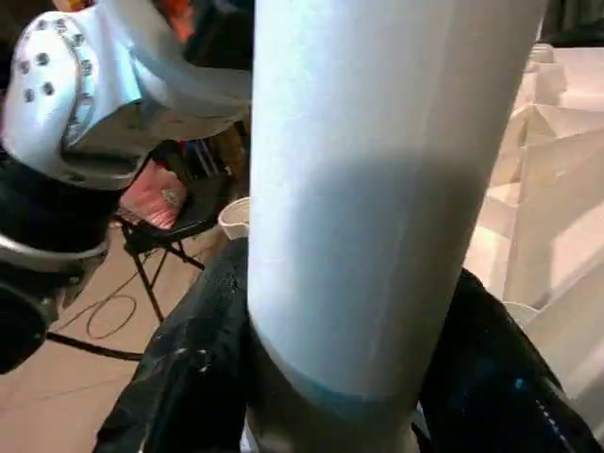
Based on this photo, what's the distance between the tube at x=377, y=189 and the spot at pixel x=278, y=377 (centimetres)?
4.2

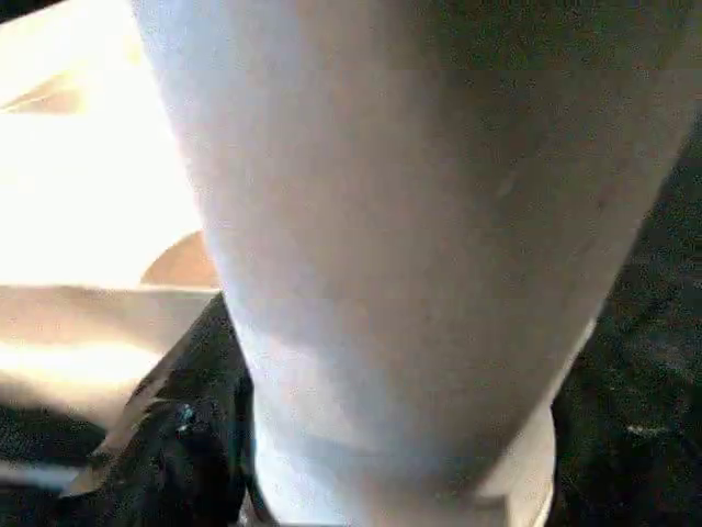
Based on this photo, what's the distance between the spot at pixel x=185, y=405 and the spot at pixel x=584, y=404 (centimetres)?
6.2

